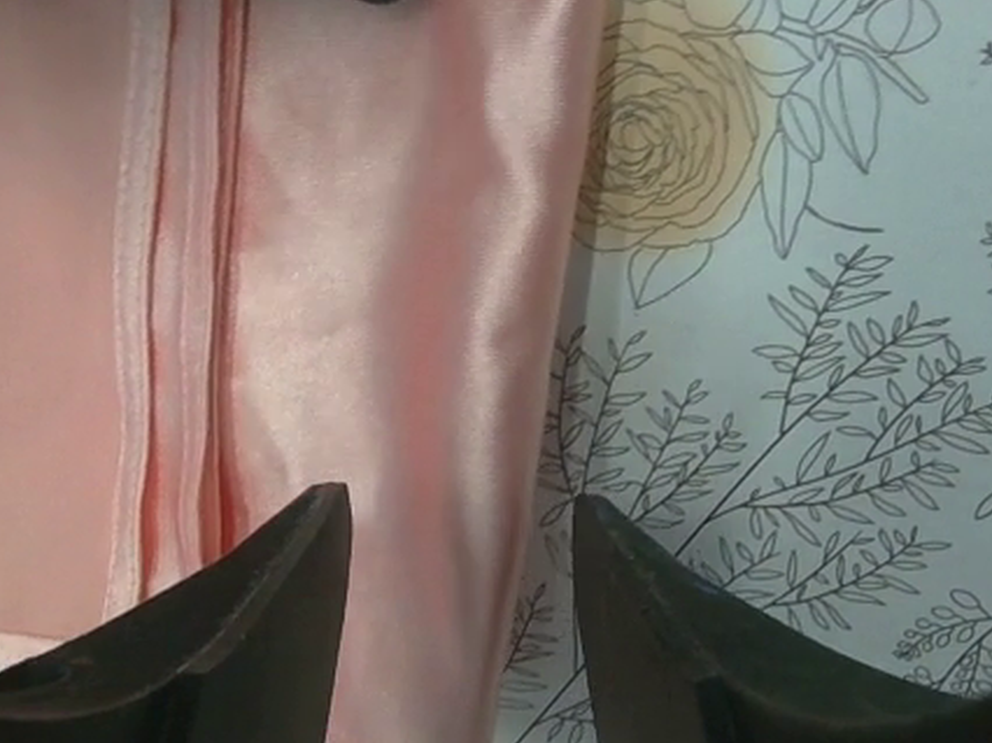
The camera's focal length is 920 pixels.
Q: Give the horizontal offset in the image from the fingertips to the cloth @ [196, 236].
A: With respect to the gripper tips, the lateral displacement of the cloth is 1.9 in to the left.
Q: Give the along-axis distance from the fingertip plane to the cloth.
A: To be level with the cloth, the gripper must still advance 2.0 in.
